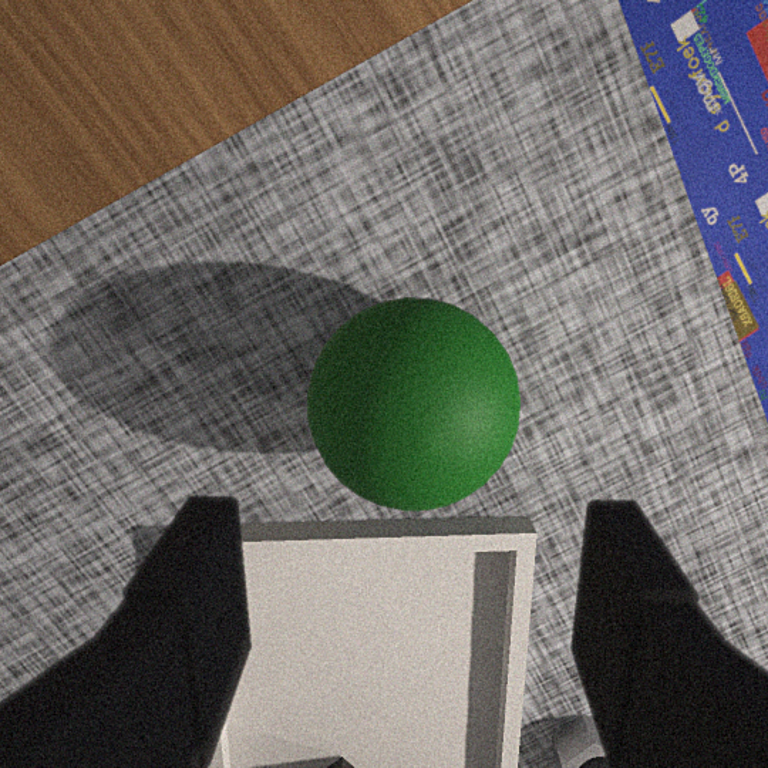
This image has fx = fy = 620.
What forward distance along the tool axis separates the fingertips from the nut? 0.098 m
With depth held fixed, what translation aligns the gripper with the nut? right by 0.061 m, then down by 0.146 m
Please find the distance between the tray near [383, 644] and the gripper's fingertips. 0.145 m
